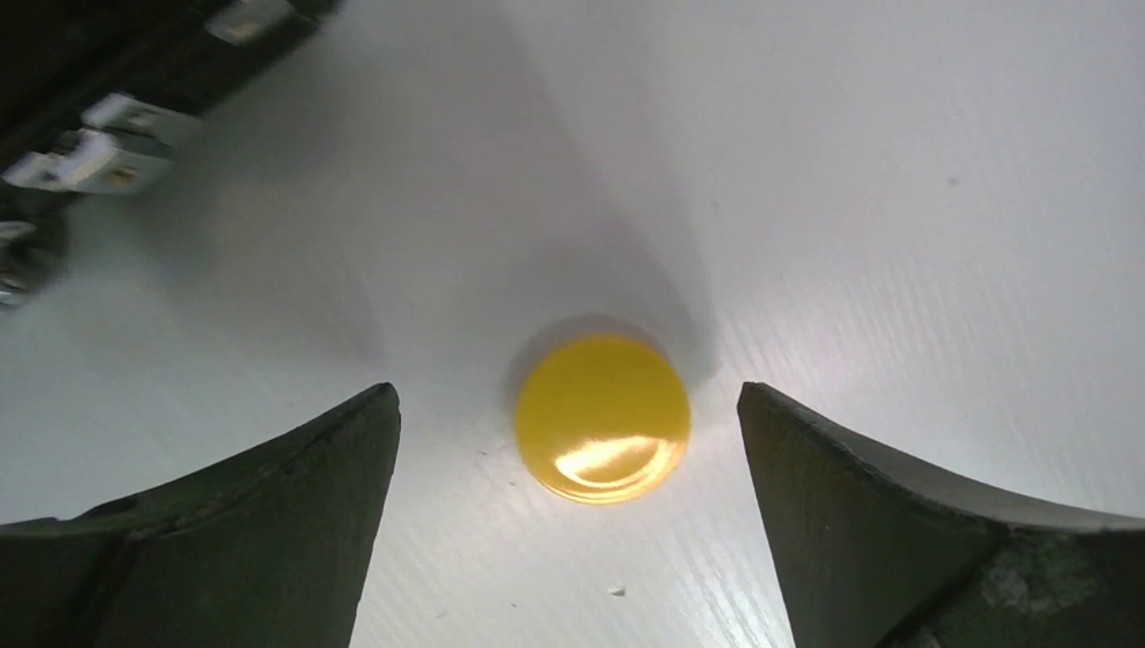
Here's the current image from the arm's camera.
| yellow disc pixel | column 604, row 419 |
